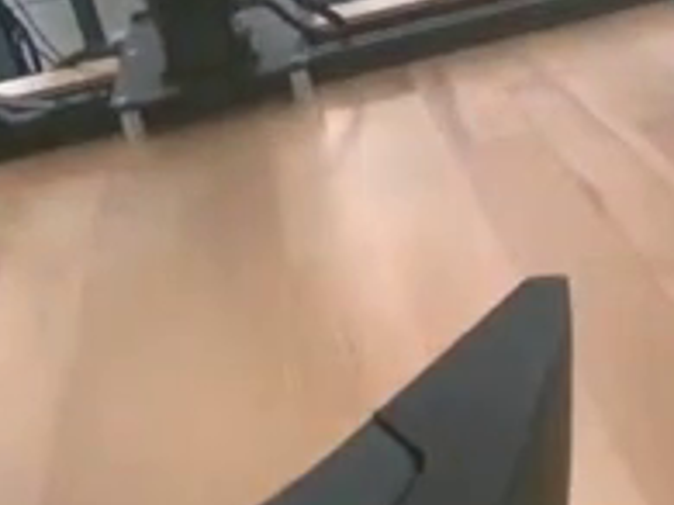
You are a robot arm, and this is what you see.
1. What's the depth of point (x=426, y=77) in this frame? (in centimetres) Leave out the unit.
71.2
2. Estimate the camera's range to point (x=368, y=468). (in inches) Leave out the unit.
2.7
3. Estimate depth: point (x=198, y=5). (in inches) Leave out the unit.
28.4
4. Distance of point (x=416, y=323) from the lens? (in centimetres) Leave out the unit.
45.3
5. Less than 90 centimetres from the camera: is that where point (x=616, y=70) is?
yep
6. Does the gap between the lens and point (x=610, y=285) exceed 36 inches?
nope
